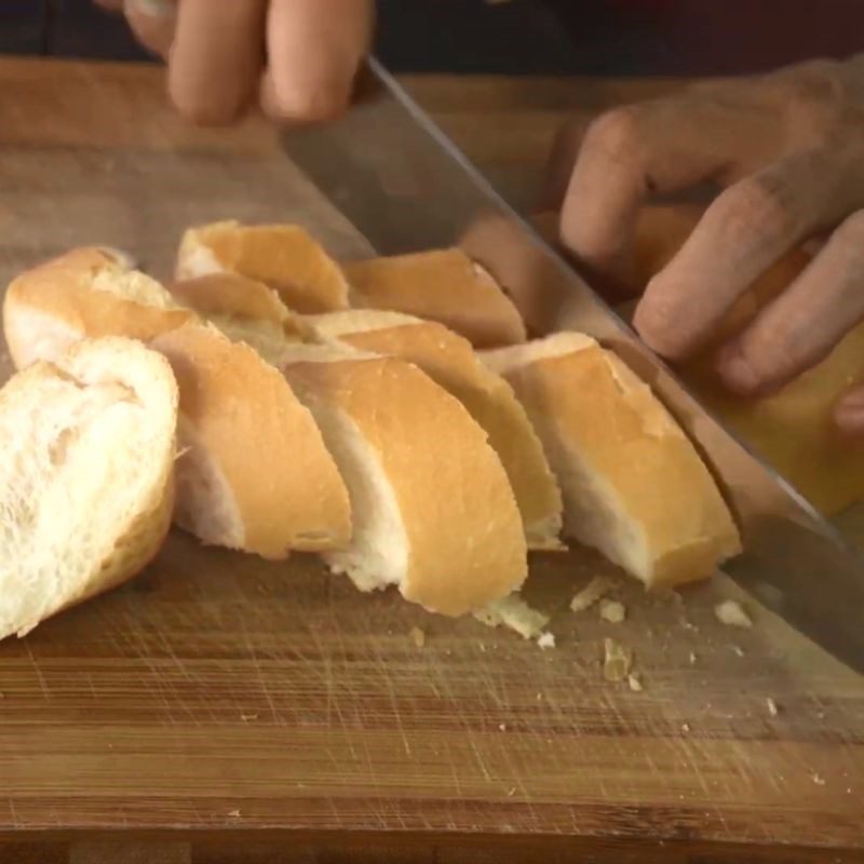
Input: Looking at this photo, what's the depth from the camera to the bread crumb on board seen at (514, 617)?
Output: 42.7 centimeters.
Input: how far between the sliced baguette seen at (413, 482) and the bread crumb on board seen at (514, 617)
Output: 4.1 centimeters.
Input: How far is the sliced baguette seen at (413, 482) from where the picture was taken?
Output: 41.6 centimeters.
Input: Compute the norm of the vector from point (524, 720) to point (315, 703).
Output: 4.6 centimeters.
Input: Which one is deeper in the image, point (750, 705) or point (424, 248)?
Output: Point (424, 248).
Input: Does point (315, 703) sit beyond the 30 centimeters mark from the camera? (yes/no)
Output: Yes.
